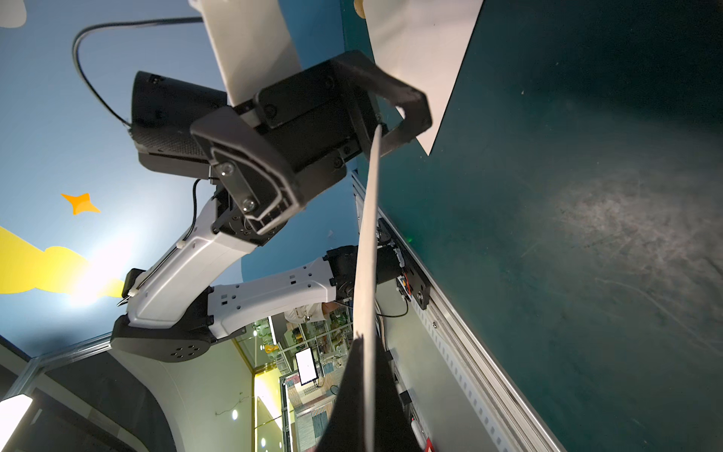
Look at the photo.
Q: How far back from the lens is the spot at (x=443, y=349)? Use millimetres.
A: 429 mm
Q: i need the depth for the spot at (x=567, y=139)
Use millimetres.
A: 167 mm
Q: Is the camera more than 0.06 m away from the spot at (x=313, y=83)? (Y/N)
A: Y
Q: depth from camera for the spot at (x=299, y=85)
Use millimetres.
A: 153 mm
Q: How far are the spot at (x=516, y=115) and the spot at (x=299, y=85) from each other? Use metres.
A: 0.164 m
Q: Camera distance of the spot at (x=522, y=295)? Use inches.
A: 9.3 in
